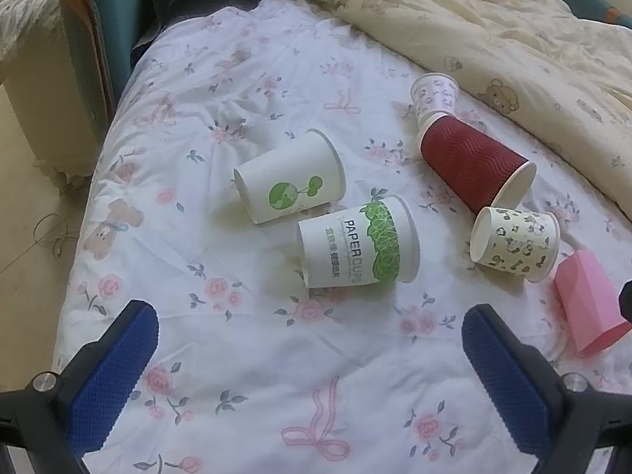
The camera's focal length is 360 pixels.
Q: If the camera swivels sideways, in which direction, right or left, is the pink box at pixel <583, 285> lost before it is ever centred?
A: Left.
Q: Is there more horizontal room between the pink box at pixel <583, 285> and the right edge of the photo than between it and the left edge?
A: No.
